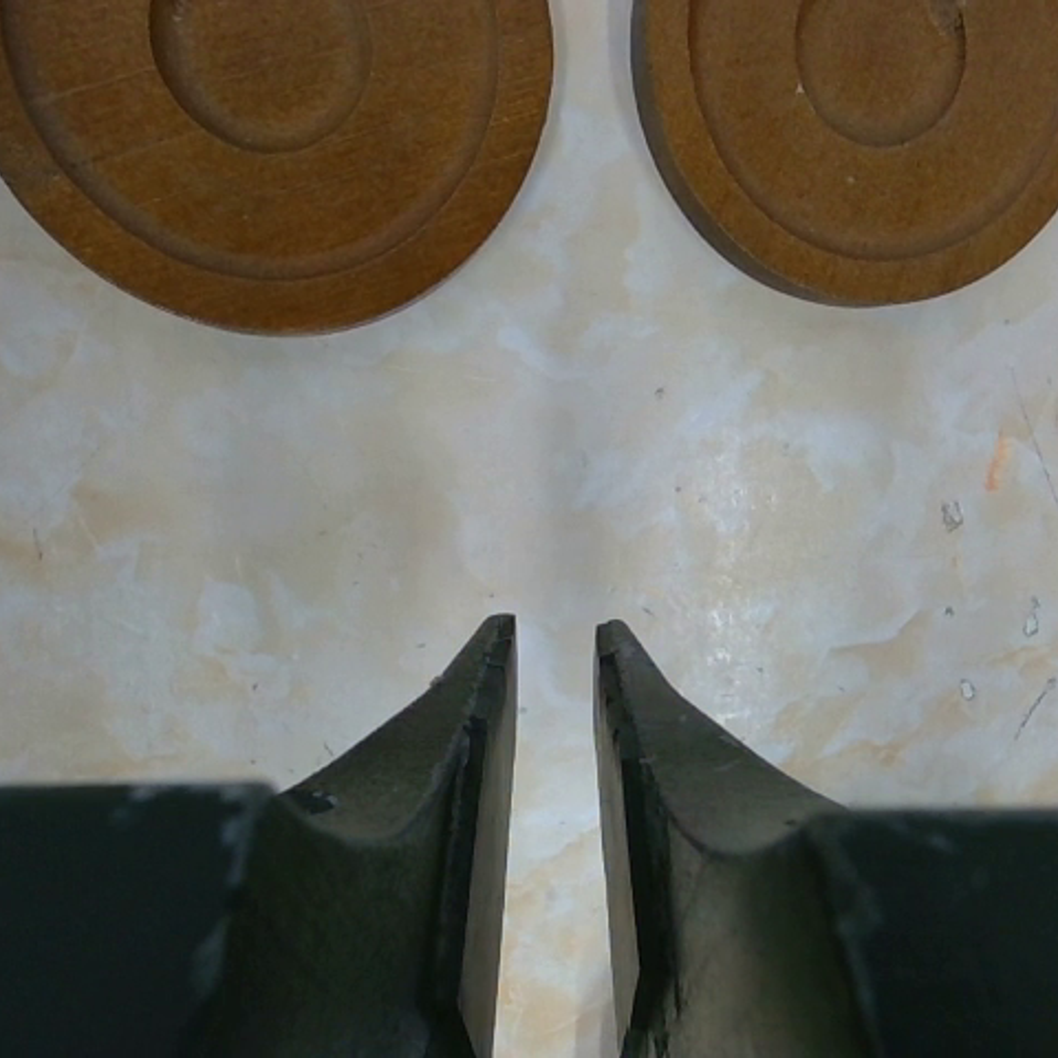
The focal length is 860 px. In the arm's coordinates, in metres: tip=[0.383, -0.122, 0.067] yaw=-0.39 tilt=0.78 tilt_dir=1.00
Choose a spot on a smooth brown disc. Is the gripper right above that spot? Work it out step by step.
Smooth brown disc: pixel (263, 164)
Spot straight below the gripper: (521, 591)
Offset right in the image ≈ -0.051 m
Offset up in the image ≈ 0.088 m
Image right, in the arm's axes = (cos(yaw), sin(yaw)) = (cos(-0.39), sin(-0.39)) = (0.925, -0.380)
Image up, in the arm's axes = (-sin(yaw), cos(yaw)) = (0.380, 0.925)
Move = offset right · image right + offset up · image up = -0.051 · (0.925, -0.380) + 0.088 · (0.380, 0.925) = (-0.014, 0.101) m
New position = tip + move = (0.383, -0.122) + (-0.014, 0.101) = (0.369, -0.021) m
Distance to move = √((-0.014)² + 0.101²) = 0.102 m
Lined up (within 0.02 m)? 0.102 ≥ 0.02, so no
